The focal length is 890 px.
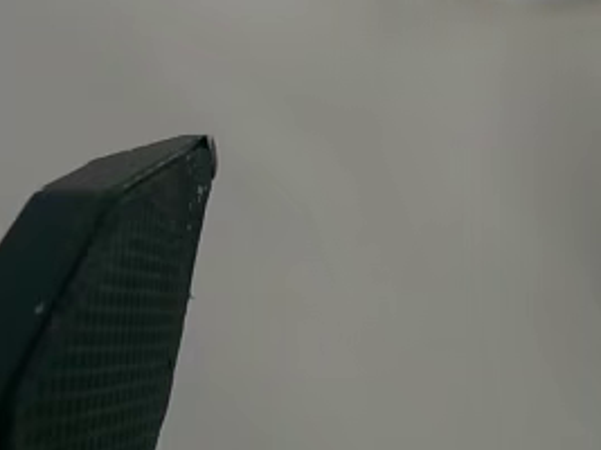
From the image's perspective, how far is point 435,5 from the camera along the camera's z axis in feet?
0.691

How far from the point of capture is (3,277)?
0.233ft

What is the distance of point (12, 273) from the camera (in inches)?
2.81

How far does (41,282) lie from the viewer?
0.070 m

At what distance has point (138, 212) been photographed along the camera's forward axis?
82 millimetres

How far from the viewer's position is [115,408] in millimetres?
78

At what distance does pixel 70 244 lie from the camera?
7.3 cm

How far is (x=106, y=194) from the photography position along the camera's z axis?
0.079m
